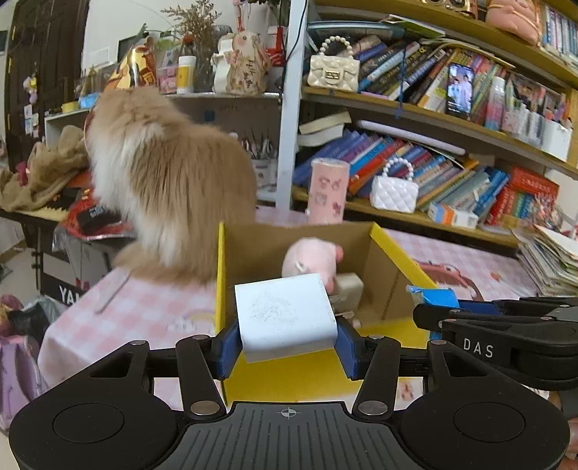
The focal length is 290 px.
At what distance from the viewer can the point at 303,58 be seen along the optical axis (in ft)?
2.032

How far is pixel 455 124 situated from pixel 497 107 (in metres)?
0.150

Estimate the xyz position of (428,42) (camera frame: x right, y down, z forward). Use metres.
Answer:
(0.355, -0.508, 0.551)

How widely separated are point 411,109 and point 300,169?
342 mm

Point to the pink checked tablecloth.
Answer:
(147,308)

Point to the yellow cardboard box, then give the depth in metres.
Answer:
(220, 266), 0.289 metres

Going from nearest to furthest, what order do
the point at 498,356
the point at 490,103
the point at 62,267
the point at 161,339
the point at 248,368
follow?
the point at 498,356, the point at 248,368, the point at 161,339, the point at 490,103, the point at 62,267

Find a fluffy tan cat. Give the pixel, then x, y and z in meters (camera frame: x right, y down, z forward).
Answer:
(166, 181), at (-0.187, -0.084, 0.406)

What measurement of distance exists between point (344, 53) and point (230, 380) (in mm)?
719

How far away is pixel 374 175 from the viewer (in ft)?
2.446

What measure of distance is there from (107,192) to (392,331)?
1.463ft

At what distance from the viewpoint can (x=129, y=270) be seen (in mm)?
448

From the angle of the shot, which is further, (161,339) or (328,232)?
(328,232)

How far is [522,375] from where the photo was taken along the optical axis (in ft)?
0.241

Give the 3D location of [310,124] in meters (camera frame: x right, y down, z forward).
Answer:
(0.057, -0.295, 0.719)

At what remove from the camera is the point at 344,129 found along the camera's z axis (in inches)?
29.52

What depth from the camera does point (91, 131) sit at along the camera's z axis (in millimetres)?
356

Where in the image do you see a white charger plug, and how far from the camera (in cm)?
(285,316), 13.6 cm

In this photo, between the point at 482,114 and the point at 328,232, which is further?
the point at 482,114

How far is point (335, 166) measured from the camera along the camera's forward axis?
0.592 meters

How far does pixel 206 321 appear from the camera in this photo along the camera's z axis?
37.2 centimetres
